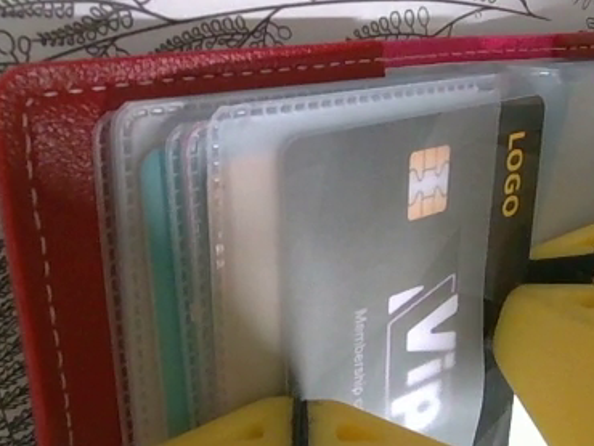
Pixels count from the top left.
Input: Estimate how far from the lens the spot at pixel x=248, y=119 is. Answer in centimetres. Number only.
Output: 7.6
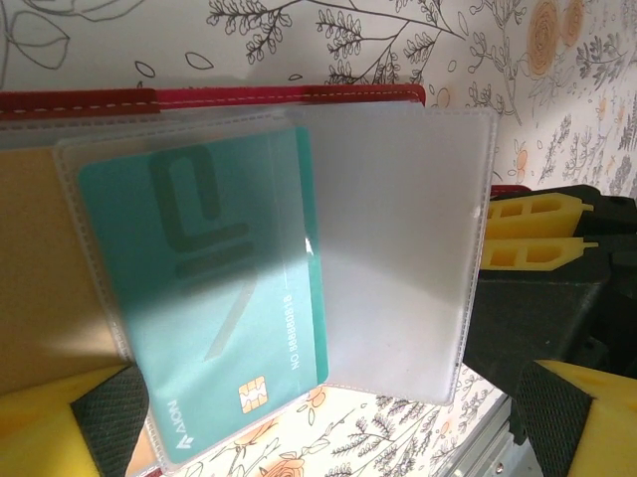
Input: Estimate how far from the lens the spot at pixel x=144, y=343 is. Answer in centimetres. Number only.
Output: 8.7
